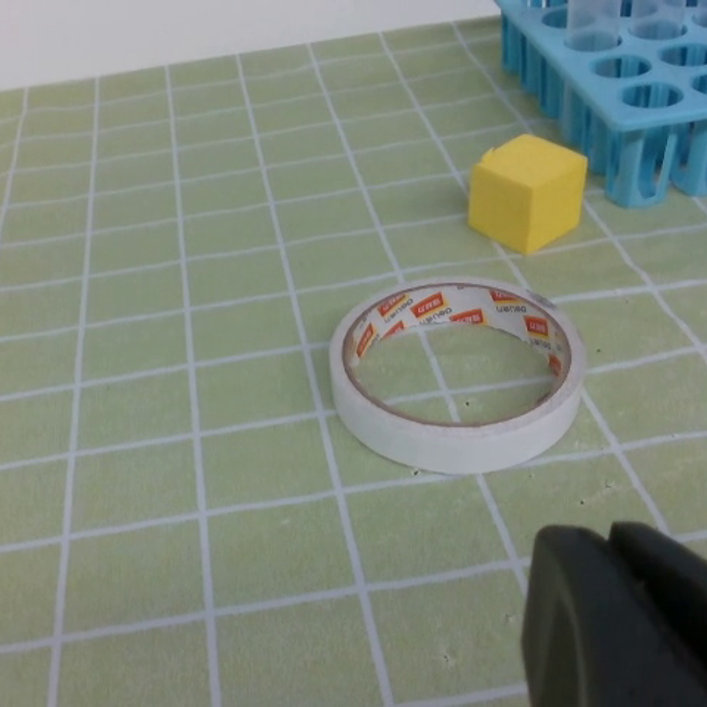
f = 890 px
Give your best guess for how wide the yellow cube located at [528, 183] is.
My estimate is 5.5 centimetres.
